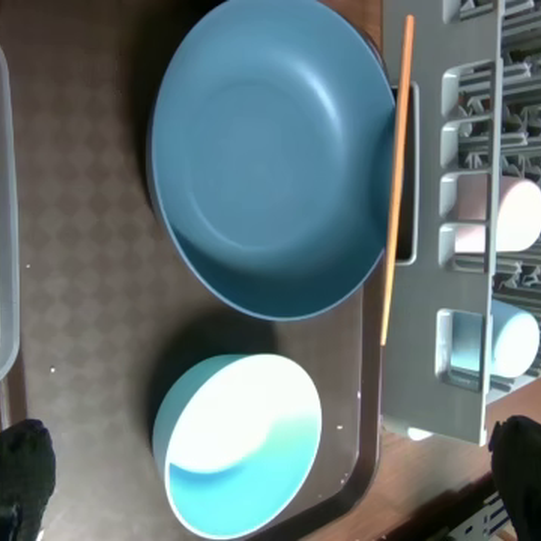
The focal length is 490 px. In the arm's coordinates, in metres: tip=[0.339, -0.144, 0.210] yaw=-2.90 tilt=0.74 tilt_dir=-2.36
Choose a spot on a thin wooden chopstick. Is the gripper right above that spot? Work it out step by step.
Thin wooden chopstick: pixel (411, 21)
Where the gripper would land: (23, 298)
Gap right in the image ≈ 0.243 m
Gap up in the image ≈ 0.185 m
Image right, in the arm's axes = (cos(yaw), sin(yaw)) = (cos(-2.90), sin(-2.90)) = (-0.971, -0.239)
Image up, in the arm's axes = (-sin(yaw), cos(yaw)) = (0.239, -0.971)
Move = gap right × image right + gap up × image up = 0.243 × (-0.971, -0.239) + 0.185 × (0.239, -0.971) = (-0.192, -0.238) m
New position = tip + move = (0.339, -0.144) + (-0.192, -0.238) = (0.147, -0.382) m
Distance to move = √((-0.192)² + (-0.238)²) = 0.306 m
Lined up (within 0.02 m)? 0.306 ≥ 0.02, so no
